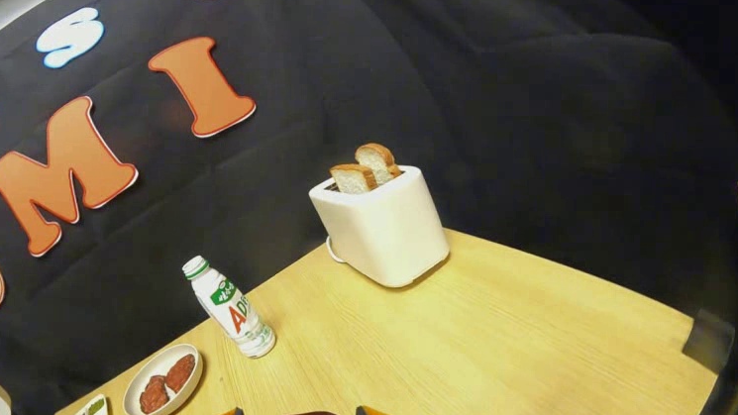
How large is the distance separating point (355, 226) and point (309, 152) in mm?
402

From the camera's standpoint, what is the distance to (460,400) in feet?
0.725

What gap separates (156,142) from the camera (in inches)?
22.54

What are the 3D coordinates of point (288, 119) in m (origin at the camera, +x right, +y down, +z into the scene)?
(-0.176, -0.243, 0.711)

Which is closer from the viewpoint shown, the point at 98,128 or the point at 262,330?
the point at 262,330

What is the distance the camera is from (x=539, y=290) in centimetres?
31.3

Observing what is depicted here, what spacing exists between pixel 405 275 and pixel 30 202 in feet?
2.731

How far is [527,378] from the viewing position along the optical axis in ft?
0.703

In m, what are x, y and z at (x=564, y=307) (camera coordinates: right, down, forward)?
(0.214, 0.100, 0.274)

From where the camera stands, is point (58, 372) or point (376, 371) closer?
point (376, 371)

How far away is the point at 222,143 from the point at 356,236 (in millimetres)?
432

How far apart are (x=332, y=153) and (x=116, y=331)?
2.503 feet

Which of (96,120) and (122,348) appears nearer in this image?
(96,120)

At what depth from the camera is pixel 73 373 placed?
474 millimetres

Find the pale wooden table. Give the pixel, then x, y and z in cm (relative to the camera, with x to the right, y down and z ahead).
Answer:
[499,357], at (13.4, 14.8, 25.2)

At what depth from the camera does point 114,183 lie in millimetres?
533

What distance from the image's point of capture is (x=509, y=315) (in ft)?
0.978

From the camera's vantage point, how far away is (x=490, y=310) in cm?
31.6
